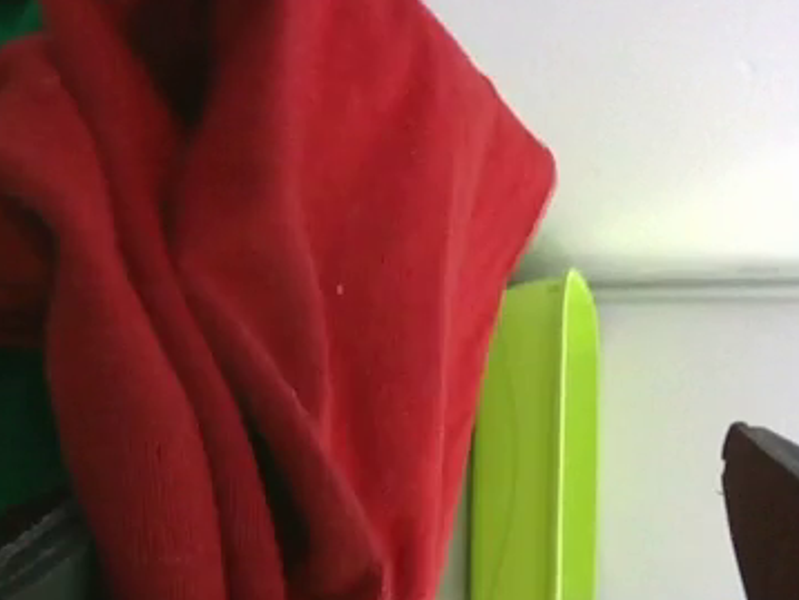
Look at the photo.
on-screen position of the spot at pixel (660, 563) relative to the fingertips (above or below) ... below
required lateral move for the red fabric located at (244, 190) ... left
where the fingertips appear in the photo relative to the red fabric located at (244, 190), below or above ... below
